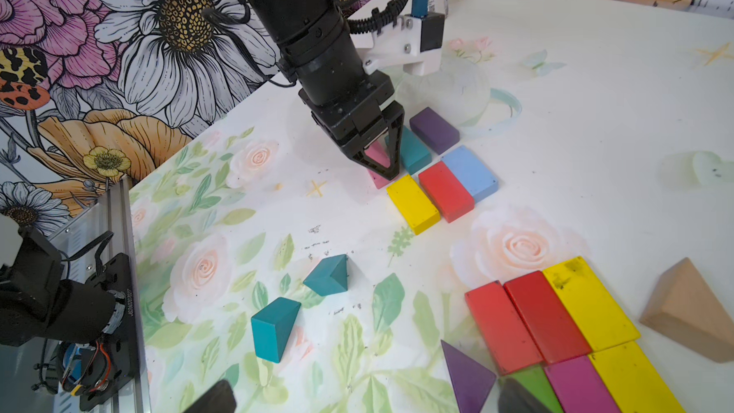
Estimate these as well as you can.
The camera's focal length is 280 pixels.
lateral correction for the tan triangle at (x=691, y=317) ... right
the purple triangle at (x=469, y=381) distance from fingertips (m) ... 0.122
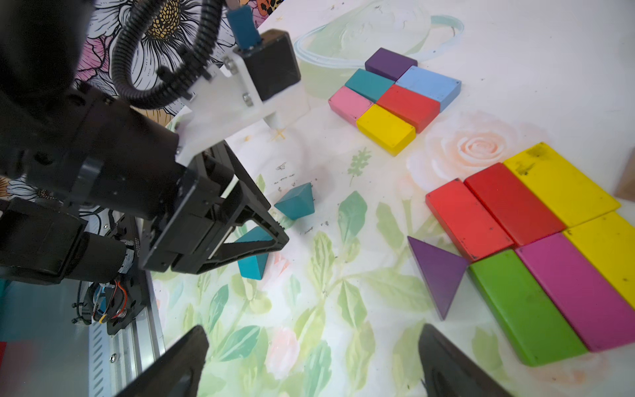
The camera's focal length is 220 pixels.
lateral correction for the purple triangle at (x=437, y=272) ... right
